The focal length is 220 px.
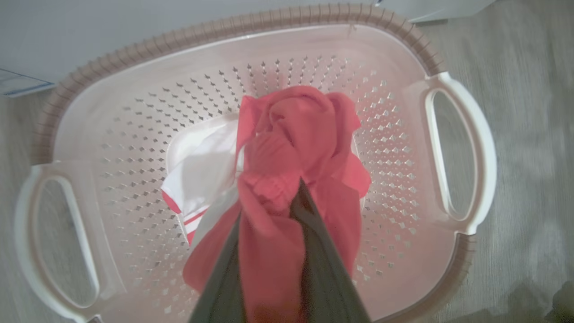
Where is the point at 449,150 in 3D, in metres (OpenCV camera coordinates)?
(0.261, -0.031, 0.348)

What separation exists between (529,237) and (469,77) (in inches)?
11.93

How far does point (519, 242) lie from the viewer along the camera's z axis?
0.363 metres

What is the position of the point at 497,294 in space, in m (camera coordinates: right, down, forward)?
(0.370, 0.220, 0.363)

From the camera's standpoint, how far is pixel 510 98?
35.5cm

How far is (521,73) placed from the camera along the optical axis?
14.04 inches

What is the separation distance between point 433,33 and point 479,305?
18.27 inches

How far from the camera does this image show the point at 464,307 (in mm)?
357

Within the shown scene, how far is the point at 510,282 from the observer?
1.197 ft

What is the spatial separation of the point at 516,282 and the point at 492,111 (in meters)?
0.308

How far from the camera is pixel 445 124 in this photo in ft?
1.140

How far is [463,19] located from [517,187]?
0.975ft

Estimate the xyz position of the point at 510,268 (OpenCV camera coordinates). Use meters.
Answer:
(0.392, 0.174, 0.363)

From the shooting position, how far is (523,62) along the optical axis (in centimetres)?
35.7

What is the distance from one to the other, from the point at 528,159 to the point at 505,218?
0.113 metres

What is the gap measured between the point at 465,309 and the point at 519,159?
0.275m

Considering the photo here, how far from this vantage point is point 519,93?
35.7 centimetres

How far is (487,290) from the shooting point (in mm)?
360
